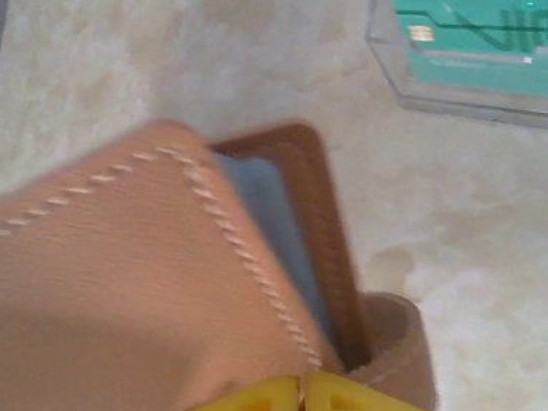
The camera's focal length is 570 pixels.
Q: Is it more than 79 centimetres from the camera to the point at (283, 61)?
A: no
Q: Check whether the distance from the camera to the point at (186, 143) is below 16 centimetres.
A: yes
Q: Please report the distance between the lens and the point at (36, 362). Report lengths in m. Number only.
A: 0.084
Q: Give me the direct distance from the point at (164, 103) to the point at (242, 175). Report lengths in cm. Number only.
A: 35.8
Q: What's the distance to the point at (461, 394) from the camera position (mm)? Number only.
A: 244
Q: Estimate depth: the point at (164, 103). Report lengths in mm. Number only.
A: 428
